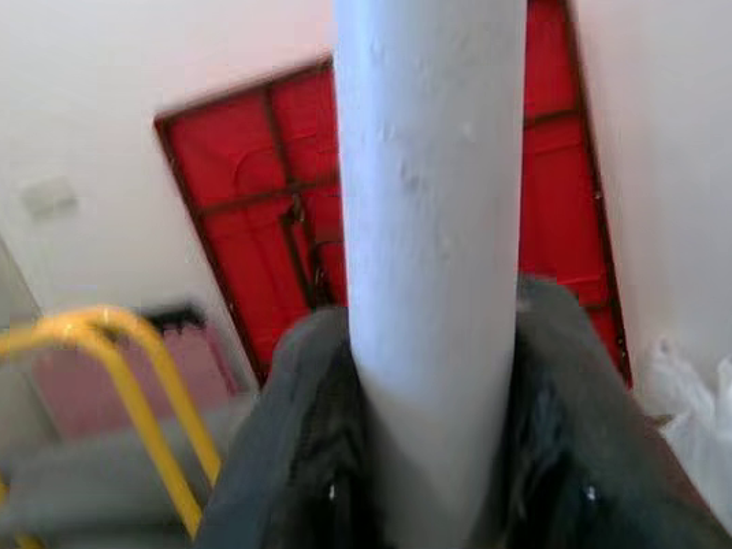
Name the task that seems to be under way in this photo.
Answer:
Gripping or pulling a handle
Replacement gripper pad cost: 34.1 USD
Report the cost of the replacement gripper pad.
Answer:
The replacement gripper pad costs 34.1 USD.
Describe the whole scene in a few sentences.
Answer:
A thick white cylinder runs up the middle of the view, with dark gripper fingers on either side of its lower part. Behind it is a red panel with a dark frame and crossbars against a pale wall. Curved yellow tubing is on the left, and a crumpled white plastic-like item is on the right.
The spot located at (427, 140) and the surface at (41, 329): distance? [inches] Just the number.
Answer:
43.2
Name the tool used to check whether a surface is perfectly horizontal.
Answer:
A spirit level
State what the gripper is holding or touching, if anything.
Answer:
The dark gripper fingers appear to be around a thick white cylindrical bar.
